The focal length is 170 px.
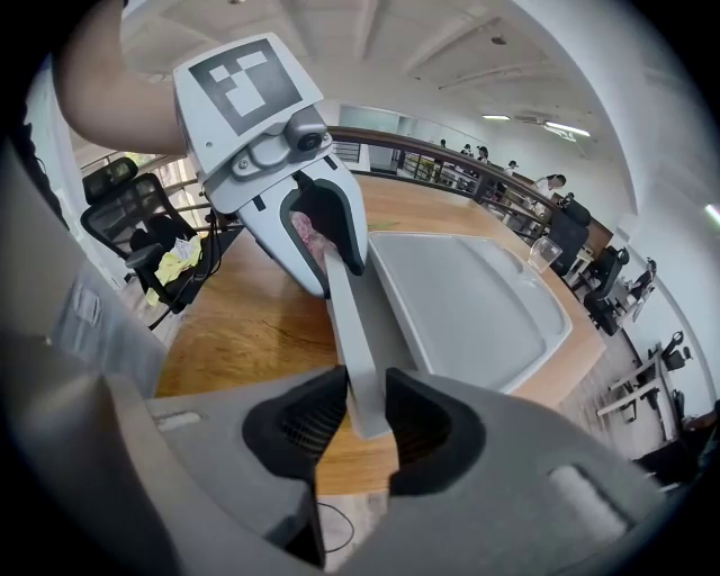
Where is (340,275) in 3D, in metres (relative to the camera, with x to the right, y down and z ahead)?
(-0.021, -0.008, 0.151)

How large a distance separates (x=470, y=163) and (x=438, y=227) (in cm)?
83.7

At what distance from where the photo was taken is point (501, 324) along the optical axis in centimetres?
13.0

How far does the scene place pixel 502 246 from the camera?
244 mm

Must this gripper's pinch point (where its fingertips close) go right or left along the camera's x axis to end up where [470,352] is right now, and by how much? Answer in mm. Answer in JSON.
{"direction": "right", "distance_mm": 87}

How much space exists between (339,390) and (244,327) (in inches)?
6.33

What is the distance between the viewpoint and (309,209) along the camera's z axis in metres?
0.165

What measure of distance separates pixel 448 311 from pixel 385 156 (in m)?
6.045

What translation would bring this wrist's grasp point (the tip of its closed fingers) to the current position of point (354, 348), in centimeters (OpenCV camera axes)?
(0.1, -0.6, 1.3)

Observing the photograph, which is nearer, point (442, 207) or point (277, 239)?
point (277, 239)

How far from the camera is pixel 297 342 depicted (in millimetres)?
180

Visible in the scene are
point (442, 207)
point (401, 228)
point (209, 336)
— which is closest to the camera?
point (209, 336)

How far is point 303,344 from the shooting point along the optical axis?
180 mm

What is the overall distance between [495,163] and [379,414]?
660.3cm

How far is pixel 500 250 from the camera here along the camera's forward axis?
9.13 inches

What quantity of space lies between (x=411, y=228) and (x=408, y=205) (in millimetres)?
194

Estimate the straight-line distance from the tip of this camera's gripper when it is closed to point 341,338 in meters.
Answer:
0.022

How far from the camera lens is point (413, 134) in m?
4.195

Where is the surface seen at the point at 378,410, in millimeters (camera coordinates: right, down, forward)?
(10, 79, 91)

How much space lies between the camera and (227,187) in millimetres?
88

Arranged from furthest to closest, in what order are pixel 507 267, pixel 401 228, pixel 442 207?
pixel 442 207, pixel 401 228, pixel 507 267

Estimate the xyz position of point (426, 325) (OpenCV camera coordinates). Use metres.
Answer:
(0.048, 0.032, 0.122)

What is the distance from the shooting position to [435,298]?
0.142m

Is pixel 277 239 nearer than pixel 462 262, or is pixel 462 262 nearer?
pixel 277 239

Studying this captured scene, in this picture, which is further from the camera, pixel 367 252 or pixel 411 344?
pixel 367 252

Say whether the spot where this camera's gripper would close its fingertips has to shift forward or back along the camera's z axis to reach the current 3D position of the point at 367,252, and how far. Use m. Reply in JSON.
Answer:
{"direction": "forward", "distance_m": 0.066}

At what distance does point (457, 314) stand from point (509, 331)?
0.188ft
